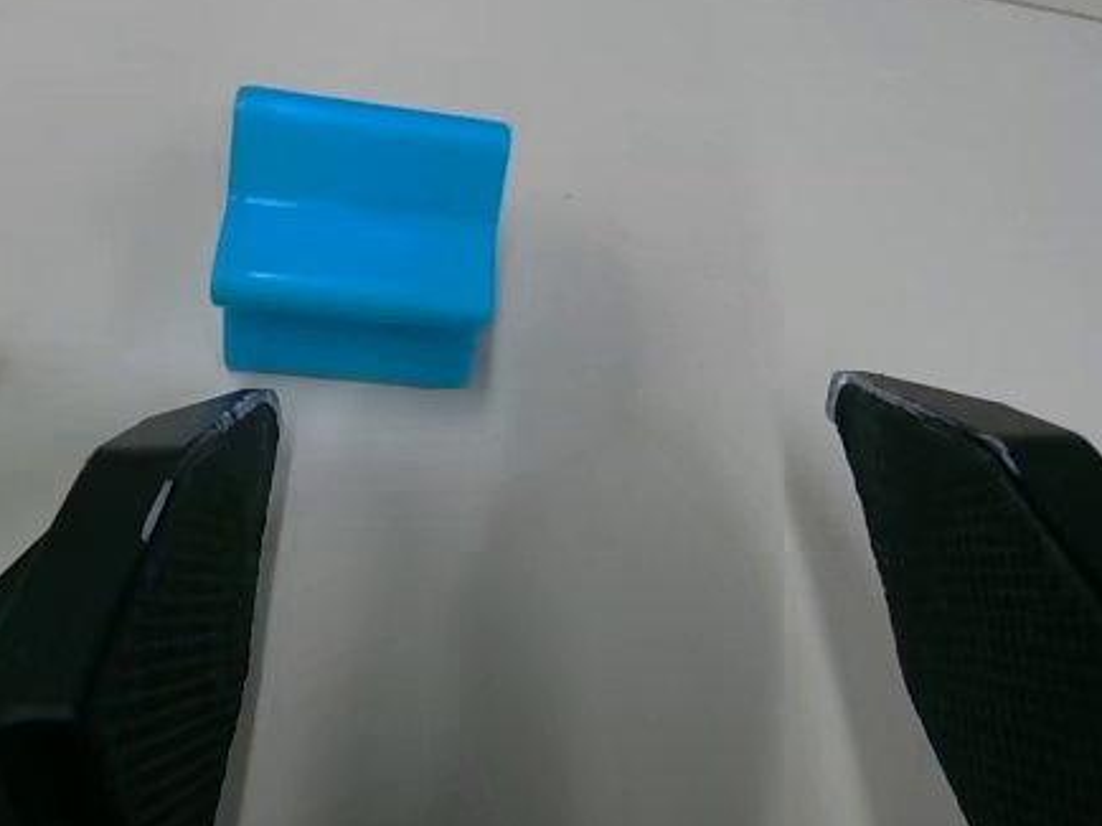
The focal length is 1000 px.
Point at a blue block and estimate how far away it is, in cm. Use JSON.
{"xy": [361, 227], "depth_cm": 11.4}
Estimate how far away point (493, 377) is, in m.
0.13
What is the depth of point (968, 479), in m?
0.08
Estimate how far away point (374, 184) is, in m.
0.11
